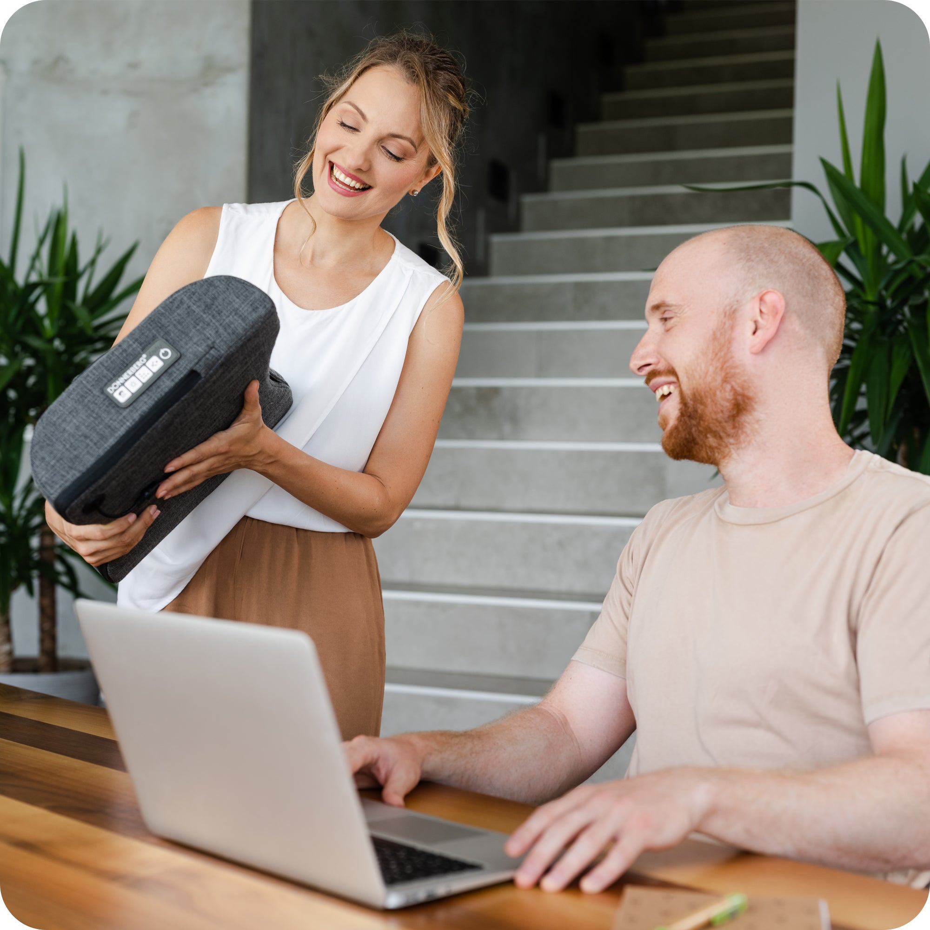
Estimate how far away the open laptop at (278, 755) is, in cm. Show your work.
Edge pixels: (78, 603), (511, 877)
True size ≈ 37.2 cm
Apparent size = √((511 - 78)² + (877 - 603)²) = 512 px
Focal length ≈ 1110 px
Distance = focal length × true size / apparent size = 1110 × 37.2 / 512 = 80.6 cm
